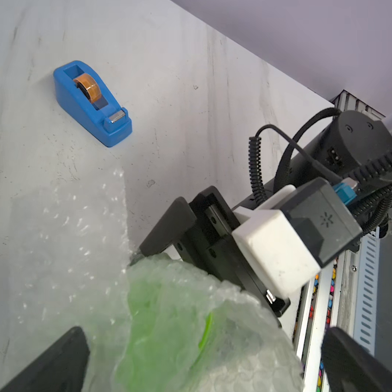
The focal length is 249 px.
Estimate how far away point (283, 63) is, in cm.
65.6
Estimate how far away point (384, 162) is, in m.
0.174
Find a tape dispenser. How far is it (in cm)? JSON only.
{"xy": [77, 107], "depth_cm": 35.4}
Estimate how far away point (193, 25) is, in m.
0.567
